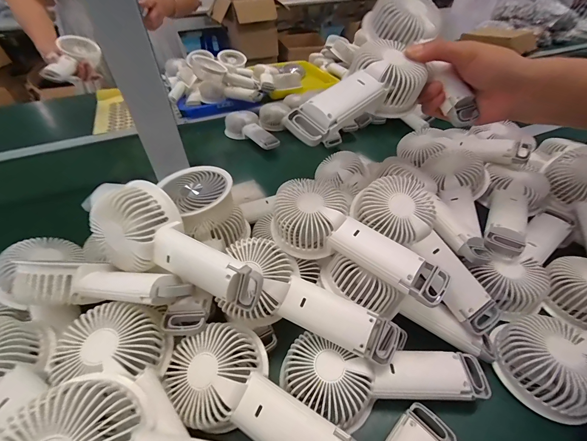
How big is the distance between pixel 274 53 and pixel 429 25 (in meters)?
2.475

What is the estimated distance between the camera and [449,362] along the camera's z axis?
0.256 m

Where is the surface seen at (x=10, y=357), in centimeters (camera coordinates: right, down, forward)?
(-23.5, 11.4, 22.8)

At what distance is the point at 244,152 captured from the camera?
0.630 metres

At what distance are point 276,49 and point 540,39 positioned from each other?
1.844 metres

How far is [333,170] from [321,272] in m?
0.202

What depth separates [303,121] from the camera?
0.249 meters

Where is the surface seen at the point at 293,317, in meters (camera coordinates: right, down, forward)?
(0.000, 0.091, 0.256)

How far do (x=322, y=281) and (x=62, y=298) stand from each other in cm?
24.8

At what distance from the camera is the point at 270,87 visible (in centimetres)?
78.4

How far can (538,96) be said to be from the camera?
11.10 inches

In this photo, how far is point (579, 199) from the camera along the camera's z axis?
36.2cm

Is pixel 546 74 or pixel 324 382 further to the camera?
pixel 546 74

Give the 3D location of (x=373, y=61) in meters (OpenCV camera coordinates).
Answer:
(0.083, -0.164, 0.285)

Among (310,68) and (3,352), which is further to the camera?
(310,68)

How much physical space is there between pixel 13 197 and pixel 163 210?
19.21 inches

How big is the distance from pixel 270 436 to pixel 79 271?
22.0 centimetres

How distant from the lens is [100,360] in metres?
0.217

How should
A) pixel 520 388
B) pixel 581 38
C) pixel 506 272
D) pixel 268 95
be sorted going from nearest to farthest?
pixel 520 388 < pixel 506 272 < pixel 268 95 < pixel 581 38

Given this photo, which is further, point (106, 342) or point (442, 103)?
point (442, 103)

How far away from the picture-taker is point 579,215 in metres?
0.362

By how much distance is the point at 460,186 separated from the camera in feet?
1.213

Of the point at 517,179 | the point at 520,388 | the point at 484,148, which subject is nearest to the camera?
the point at 520,388
